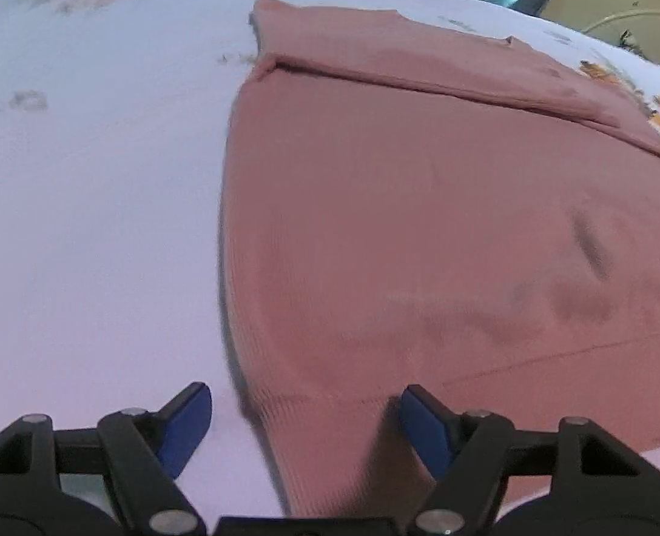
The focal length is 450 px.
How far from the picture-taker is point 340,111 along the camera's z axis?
0.976ft

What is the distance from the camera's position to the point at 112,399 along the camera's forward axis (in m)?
0.142

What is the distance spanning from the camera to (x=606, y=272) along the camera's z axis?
225 millimetres

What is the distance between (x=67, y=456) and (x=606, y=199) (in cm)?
35.4

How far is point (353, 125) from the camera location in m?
0.286

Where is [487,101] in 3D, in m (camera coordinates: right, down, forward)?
(0.140, -0.148, 0.366)

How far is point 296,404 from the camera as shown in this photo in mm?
151

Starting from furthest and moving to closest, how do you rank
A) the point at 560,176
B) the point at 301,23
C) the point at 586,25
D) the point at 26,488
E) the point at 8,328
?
the point at 586,25 → the point at 301,23 → the point at 560,176 → the point at 8,328 → the point at 26,488

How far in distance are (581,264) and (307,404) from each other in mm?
173

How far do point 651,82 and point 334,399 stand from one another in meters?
0.886

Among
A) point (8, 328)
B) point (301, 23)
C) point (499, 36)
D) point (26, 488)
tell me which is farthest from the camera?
point (499, 36)

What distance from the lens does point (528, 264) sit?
0.723ft

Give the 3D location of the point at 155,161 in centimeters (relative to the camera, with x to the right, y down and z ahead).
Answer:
(-9.6, -6.0, 23.2)

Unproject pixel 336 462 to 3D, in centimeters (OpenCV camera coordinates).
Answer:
(0.3, 6.4, 13.9)

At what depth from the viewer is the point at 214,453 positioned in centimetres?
13.7

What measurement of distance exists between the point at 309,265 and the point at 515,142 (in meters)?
0.219

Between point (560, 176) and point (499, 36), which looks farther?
point (499, 36)

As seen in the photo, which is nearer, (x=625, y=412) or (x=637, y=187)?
(x=625, y=412)

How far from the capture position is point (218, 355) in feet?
0.531

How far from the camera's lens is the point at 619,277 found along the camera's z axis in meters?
0.224

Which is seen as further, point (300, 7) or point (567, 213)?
point (300, 7)

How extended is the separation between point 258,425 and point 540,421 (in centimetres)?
10.5

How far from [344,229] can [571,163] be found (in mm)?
224
